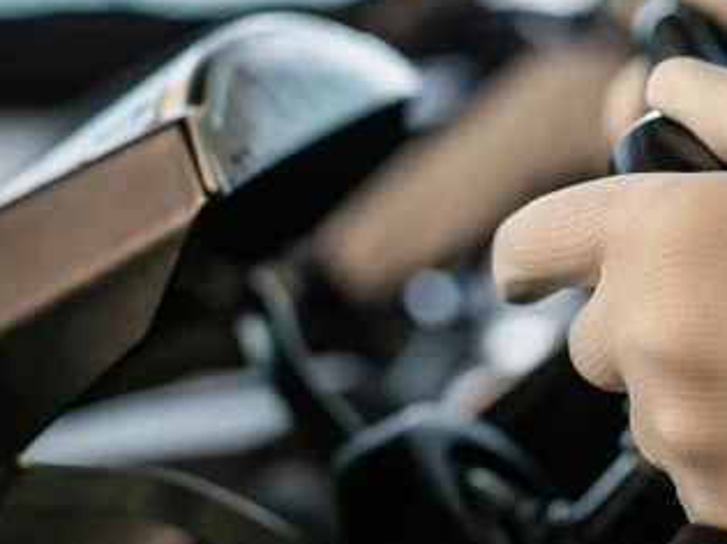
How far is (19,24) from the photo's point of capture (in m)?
3.46

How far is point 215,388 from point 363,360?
58 cm

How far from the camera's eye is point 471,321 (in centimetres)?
186

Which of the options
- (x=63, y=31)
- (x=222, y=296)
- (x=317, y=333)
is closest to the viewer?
(x=222, y=296)

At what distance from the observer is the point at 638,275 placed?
0.35 metres

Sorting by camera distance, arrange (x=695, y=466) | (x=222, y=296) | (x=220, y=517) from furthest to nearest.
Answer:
1. (x=222, y=296)
2. (x=220, y=517)
3. (x=695, y=466)

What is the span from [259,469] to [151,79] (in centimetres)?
37

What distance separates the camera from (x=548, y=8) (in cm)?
289

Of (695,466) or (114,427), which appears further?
(114,427)

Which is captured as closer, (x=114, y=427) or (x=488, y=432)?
(x=488, y=432)

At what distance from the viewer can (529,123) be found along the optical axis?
1.43 m

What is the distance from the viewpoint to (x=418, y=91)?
65cm

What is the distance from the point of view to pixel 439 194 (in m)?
1.51

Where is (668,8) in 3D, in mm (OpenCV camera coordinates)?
(113, -98, 541)

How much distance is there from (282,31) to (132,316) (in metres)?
0.17

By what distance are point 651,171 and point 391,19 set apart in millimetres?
701

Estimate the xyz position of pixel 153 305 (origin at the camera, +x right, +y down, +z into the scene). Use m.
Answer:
(-0.06, 0.01, 0.44)

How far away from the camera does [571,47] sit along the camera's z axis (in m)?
1.53

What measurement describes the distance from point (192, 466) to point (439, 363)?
2.72ft

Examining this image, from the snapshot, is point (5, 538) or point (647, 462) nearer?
point (647, 462)

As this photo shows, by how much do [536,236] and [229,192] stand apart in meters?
0.11

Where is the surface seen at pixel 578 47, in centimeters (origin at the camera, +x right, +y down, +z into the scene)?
(22, -23, 153)

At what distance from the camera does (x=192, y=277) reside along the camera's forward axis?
62cm
